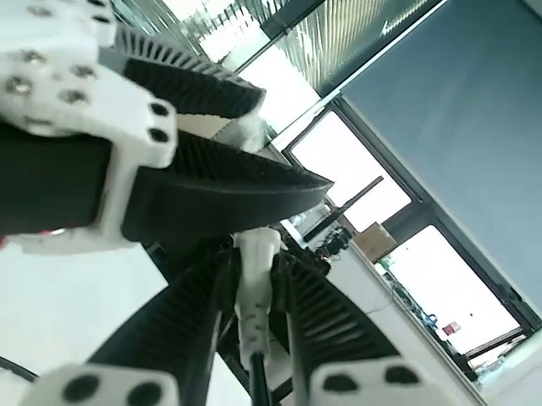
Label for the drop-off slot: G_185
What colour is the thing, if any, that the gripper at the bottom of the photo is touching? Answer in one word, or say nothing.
White

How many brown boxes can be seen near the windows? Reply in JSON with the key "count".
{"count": 1}

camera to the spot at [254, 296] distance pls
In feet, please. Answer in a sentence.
The distance from the camera to the spot at [254, 296] is 0.4 ft.

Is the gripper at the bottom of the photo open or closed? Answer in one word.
Closed

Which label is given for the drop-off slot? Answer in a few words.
G_185

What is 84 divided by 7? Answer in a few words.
12

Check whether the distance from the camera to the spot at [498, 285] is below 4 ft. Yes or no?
No.

